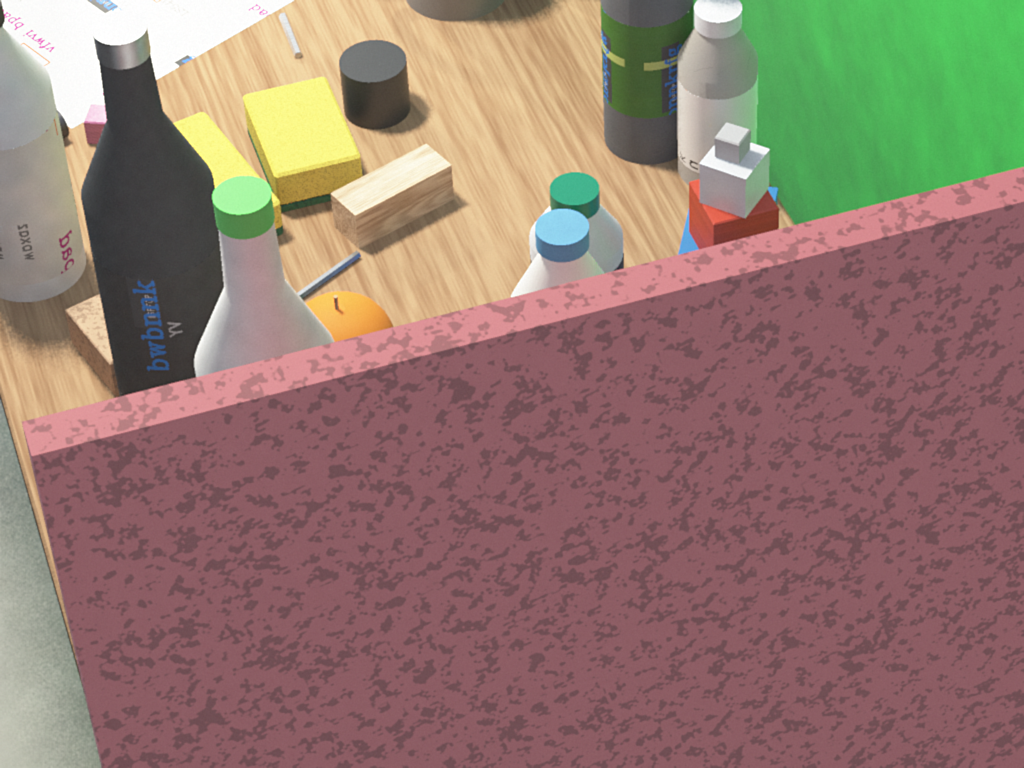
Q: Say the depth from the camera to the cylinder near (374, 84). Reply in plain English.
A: The cylinder near (374, 84) sits about 1.95 m away.
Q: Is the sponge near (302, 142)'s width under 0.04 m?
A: no
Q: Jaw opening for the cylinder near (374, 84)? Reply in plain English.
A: Somewhere near 0.05 m.
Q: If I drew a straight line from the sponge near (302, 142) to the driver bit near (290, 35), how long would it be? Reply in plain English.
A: I get 0.15 m.
